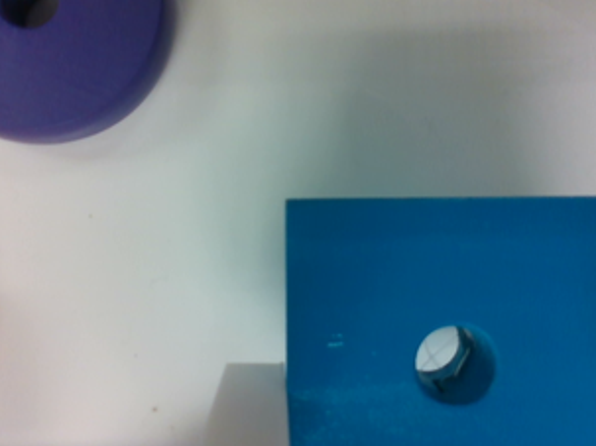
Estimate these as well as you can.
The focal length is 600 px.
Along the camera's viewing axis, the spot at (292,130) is 188 millimeters out.
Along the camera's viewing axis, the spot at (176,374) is 187 millimeters out.
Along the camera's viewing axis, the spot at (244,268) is 188 millimeters out.
